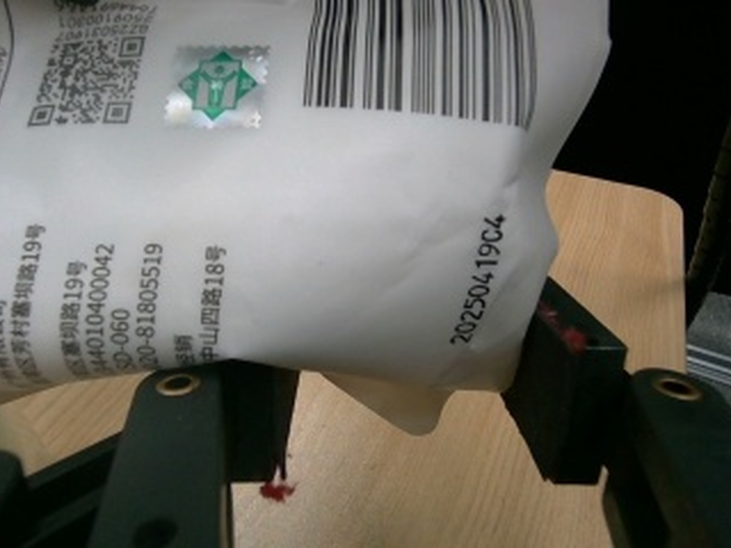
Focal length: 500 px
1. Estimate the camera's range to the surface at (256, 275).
0.061 m
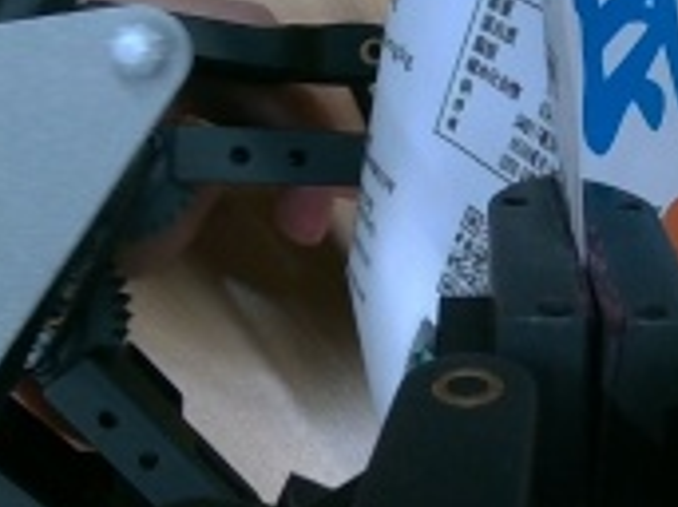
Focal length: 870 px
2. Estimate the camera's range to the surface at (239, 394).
0.257 m
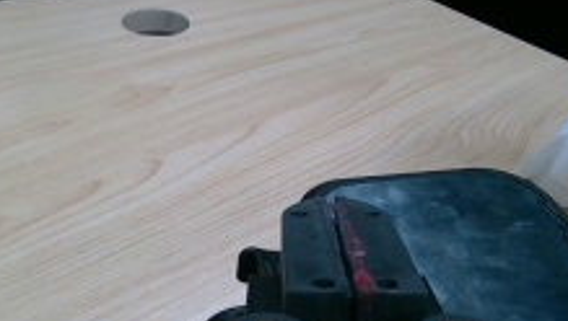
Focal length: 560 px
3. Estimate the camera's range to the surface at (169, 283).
0.224 m
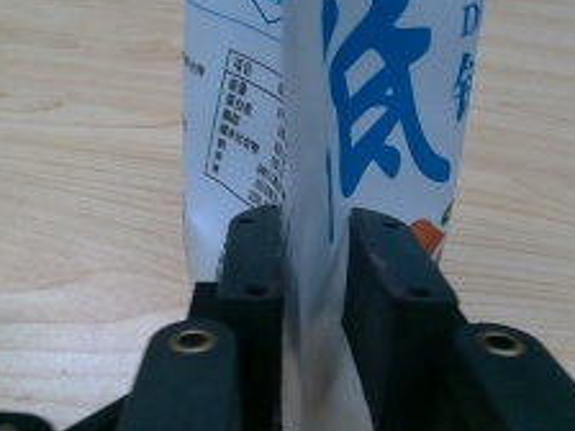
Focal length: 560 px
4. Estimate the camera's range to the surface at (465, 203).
0.240 m
